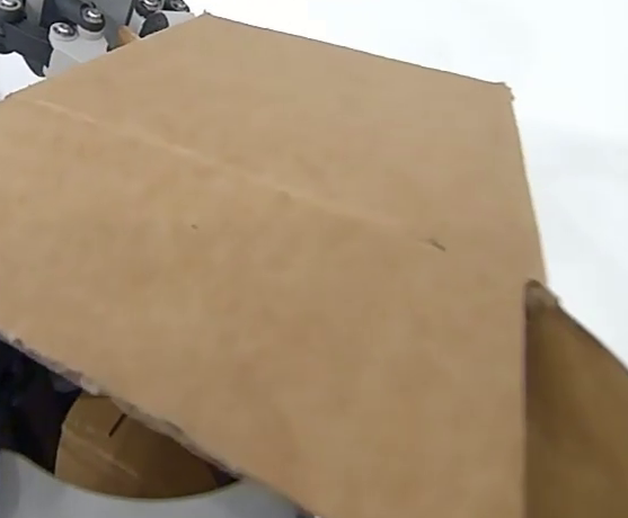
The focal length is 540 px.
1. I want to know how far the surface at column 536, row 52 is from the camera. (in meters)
~0.431 meters
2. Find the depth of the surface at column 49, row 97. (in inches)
~3.5 inches
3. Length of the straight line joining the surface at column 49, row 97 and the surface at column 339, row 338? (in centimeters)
~6.5 centimeters
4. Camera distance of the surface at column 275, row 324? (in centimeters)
~6.8 centimeters
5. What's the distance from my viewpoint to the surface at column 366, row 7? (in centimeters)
~48.3 centimeters
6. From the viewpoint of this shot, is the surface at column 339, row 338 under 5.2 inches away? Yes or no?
Yes
